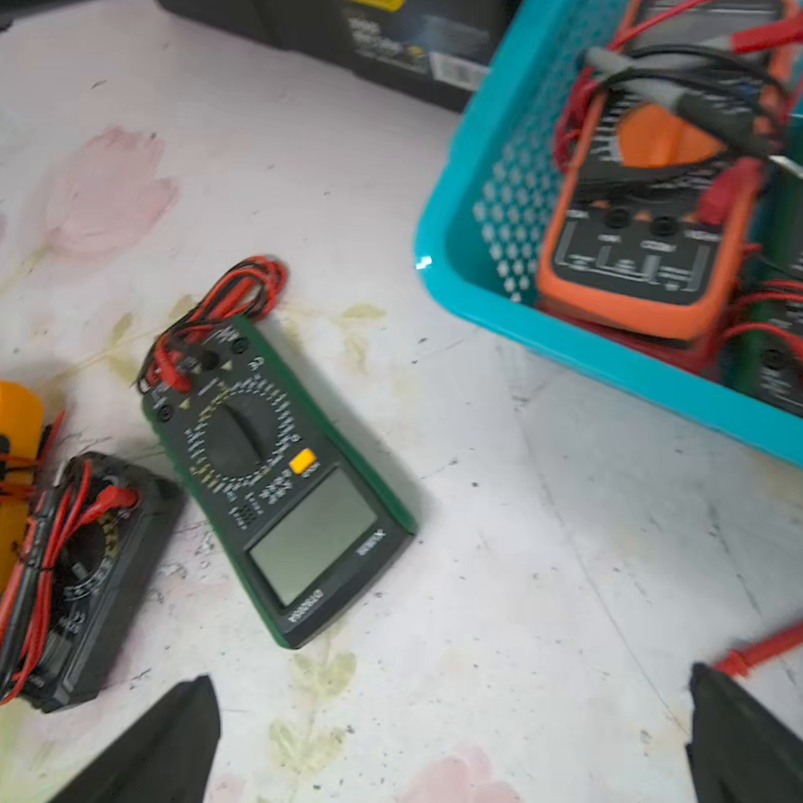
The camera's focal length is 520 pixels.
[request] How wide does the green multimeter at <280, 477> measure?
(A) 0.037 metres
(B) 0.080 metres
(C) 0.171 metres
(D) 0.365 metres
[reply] B
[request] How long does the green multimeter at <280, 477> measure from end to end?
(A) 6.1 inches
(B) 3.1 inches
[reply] A
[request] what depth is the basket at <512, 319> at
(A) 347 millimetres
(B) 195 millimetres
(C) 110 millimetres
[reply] B
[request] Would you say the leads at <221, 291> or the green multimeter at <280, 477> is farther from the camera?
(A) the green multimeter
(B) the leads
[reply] B
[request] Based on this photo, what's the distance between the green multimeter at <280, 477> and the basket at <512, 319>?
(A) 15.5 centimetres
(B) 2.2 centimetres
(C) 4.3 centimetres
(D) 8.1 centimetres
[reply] A
